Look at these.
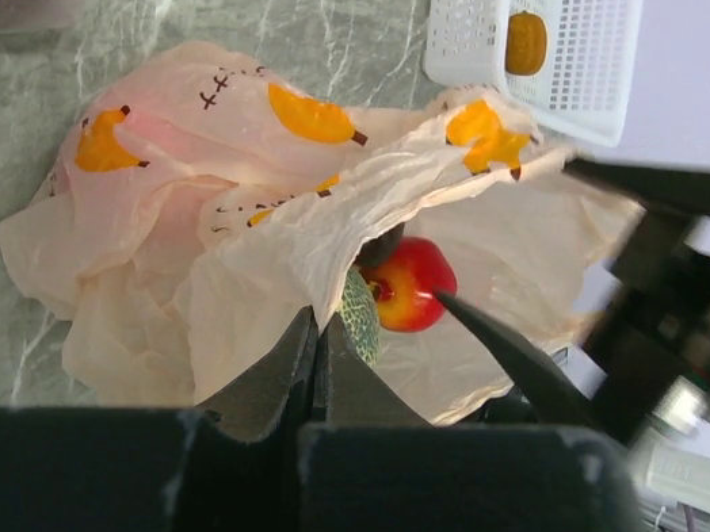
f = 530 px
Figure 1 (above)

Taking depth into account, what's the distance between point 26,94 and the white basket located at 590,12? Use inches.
26.2

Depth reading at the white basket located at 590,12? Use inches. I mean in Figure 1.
26.6

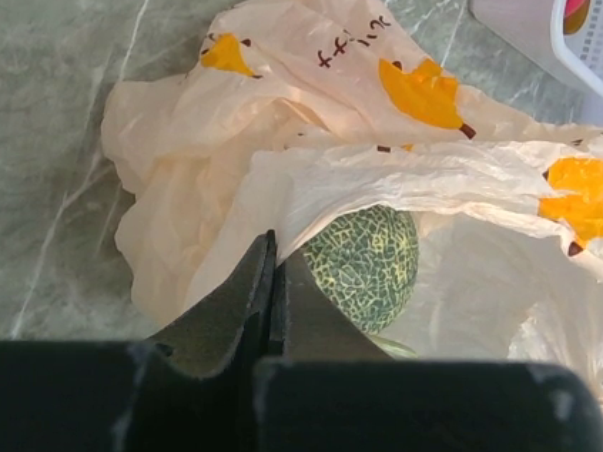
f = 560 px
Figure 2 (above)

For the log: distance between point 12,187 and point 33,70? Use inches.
2.4

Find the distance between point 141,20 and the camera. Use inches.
11.9

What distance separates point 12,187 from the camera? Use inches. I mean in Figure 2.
11.1

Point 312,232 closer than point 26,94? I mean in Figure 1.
yes

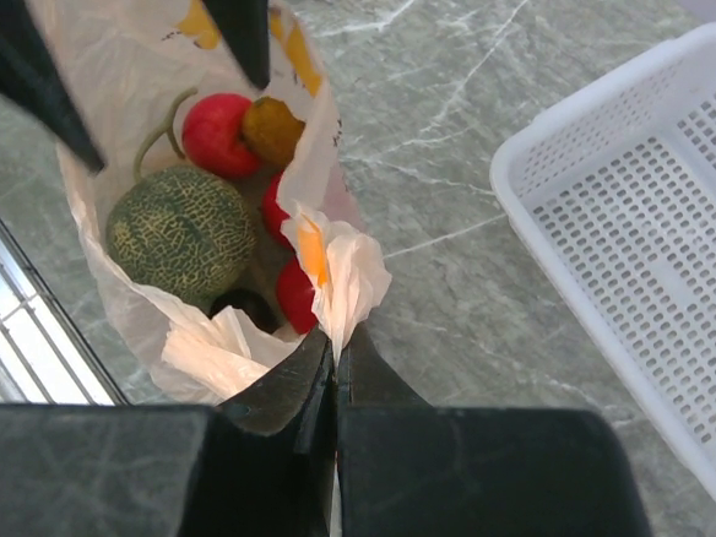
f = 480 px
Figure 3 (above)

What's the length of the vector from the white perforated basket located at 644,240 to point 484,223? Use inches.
6.0

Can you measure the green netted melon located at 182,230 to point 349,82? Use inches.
10.2

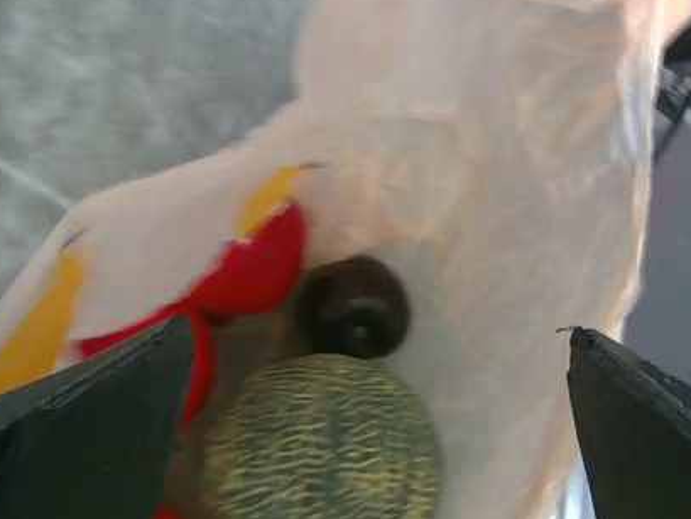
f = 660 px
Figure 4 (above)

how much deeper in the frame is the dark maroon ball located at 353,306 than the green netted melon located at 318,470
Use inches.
3.0

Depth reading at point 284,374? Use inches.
12.3

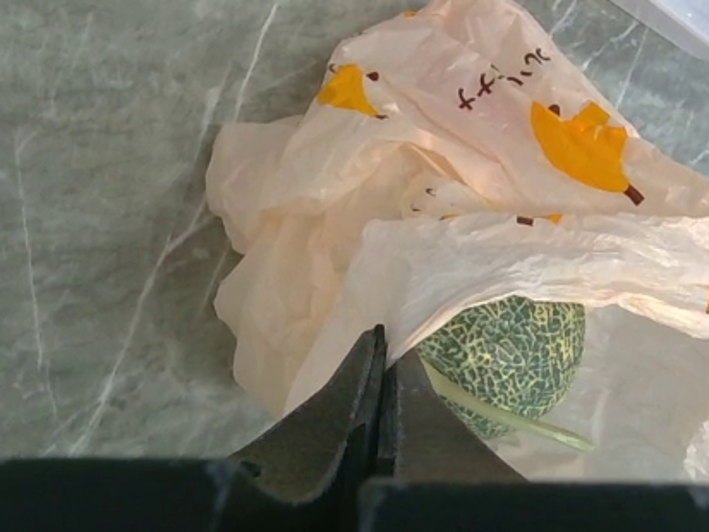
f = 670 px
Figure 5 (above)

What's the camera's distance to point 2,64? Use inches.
10.2

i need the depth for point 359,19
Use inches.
13.8

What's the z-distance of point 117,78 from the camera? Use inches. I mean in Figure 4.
15.3

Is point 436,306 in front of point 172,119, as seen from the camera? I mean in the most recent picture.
yes

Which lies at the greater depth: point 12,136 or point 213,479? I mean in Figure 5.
point 12,136

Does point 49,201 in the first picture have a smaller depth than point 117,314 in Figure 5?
yes

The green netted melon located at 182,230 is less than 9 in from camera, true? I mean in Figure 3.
no

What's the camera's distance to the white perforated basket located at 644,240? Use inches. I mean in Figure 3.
18.0

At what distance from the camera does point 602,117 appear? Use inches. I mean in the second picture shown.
33.4

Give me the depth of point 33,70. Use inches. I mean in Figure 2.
10.7

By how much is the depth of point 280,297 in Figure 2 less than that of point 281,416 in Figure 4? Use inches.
7.3

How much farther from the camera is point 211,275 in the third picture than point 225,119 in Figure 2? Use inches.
6.0

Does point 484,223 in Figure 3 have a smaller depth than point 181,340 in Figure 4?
no

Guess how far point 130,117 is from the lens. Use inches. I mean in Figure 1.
9.9

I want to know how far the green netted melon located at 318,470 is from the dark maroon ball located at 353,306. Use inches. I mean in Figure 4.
4.0

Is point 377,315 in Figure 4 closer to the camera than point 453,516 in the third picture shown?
no

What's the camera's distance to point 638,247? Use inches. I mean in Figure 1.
10.1

